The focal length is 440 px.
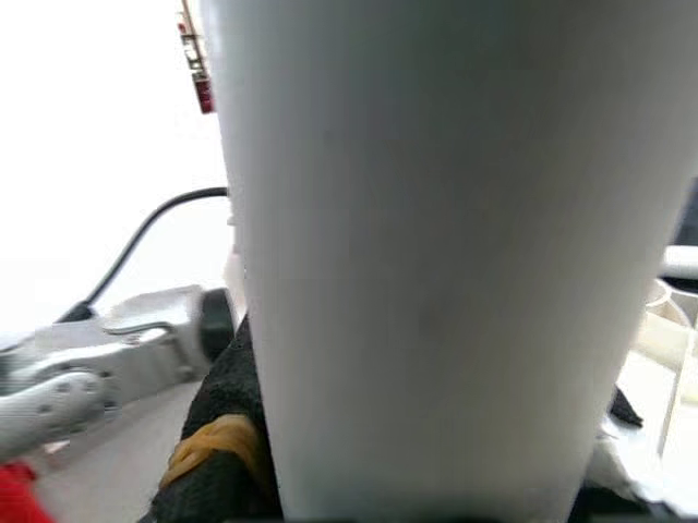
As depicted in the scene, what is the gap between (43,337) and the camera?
233 millimetres

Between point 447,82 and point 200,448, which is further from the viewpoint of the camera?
point 200,448

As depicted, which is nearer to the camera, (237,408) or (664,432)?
(237,408)

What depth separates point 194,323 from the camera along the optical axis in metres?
0.249

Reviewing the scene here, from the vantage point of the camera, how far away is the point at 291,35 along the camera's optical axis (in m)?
0.042

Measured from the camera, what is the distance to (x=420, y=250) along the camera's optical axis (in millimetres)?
46

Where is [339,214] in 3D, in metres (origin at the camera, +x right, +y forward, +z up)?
(-0.001, 0.047, 0.005)

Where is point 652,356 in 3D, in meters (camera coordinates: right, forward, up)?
(0.218, 0.324, -0.073)

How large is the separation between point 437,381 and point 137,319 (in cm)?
23.5

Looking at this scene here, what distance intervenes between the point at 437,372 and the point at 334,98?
0.106ft

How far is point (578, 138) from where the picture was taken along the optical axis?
0.138 ft

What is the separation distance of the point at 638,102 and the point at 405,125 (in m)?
0.022

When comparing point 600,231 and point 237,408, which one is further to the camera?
point 237,408

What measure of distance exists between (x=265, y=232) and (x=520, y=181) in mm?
29

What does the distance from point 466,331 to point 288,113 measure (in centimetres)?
3.0

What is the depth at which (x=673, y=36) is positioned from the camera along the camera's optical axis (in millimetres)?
39

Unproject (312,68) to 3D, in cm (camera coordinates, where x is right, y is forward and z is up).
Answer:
(-0.4, 4.2, 1.8)

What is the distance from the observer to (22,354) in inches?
8.77

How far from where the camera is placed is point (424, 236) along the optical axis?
0.046m

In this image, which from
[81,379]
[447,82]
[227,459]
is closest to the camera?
[447,82]

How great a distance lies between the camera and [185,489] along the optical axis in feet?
0.203

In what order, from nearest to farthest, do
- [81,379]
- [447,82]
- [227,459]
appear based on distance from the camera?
1. [447,82]
2. [227,459]
3. [81,379]

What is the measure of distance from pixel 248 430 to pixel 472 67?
0.057 m
